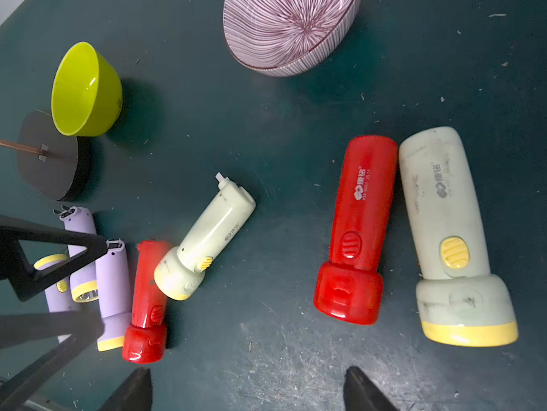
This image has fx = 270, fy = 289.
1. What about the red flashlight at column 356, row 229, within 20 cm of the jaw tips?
yes
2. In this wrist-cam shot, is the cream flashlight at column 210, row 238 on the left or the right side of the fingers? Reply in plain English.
To grasp the cream flashlight at column 210, row 238, the jaws have to slide left.
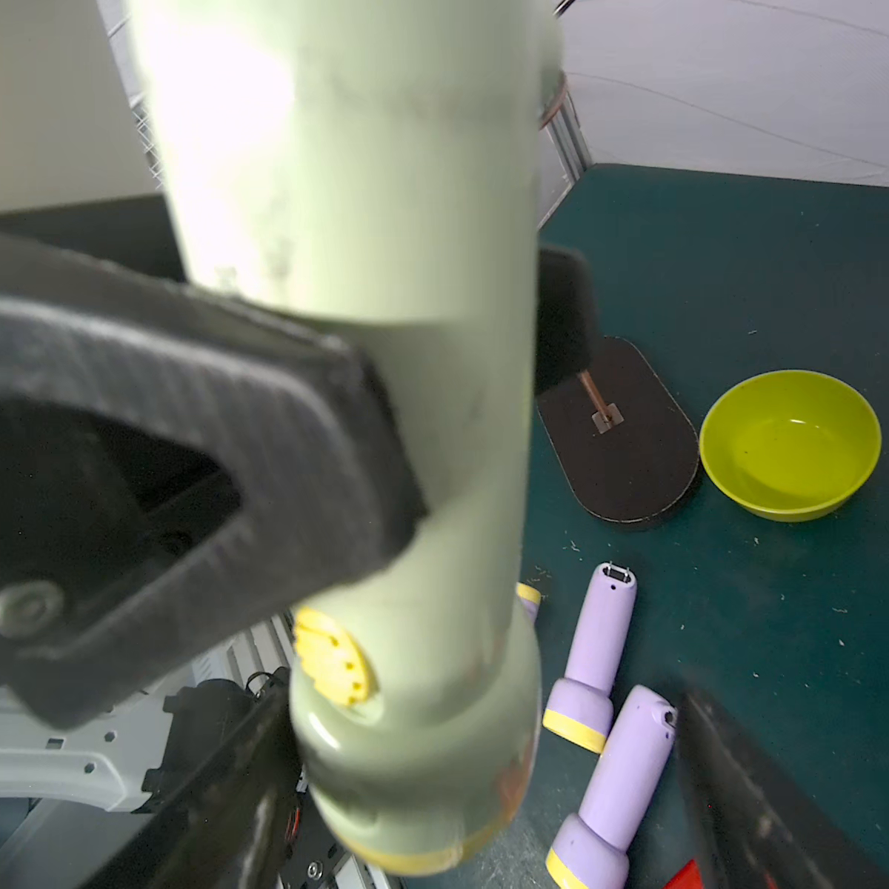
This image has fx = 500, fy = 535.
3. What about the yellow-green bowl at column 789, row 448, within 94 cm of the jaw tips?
yes
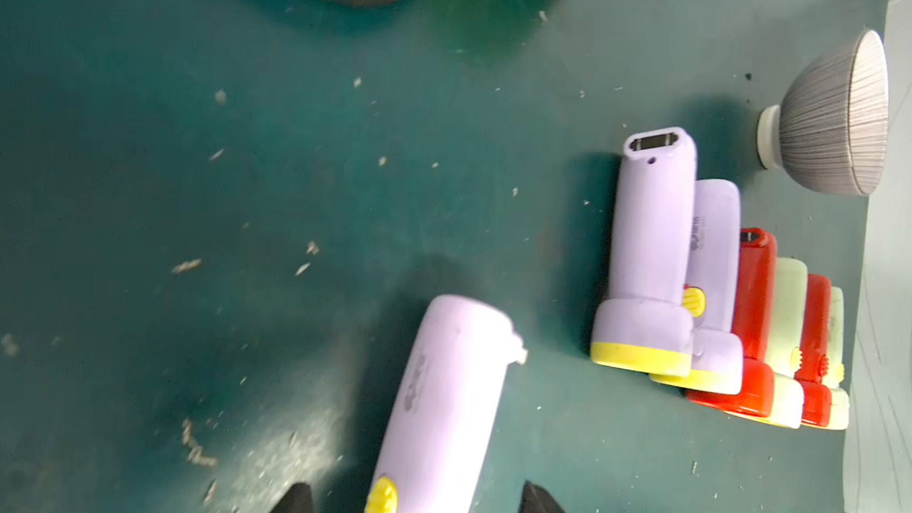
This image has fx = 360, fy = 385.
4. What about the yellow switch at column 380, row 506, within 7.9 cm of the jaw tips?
yes
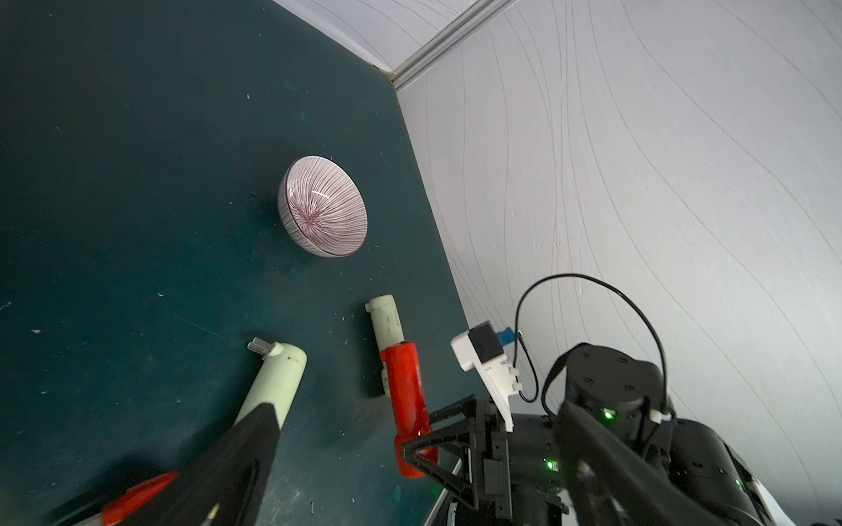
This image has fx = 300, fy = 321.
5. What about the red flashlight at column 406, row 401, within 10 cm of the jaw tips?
no
